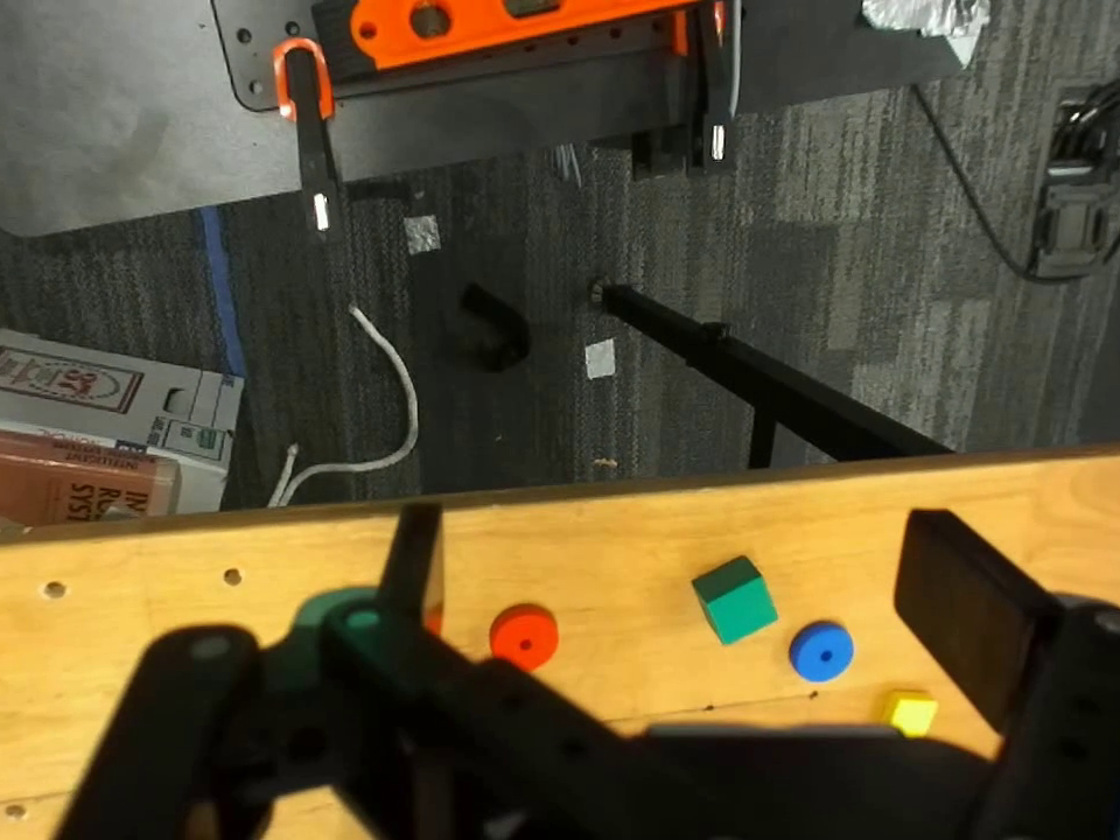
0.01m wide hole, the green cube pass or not No
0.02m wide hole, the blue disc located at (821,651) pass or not No
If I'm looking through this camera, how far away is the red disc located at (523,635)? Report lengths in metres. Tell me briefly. Roughly 0.455m from the viewpoint.
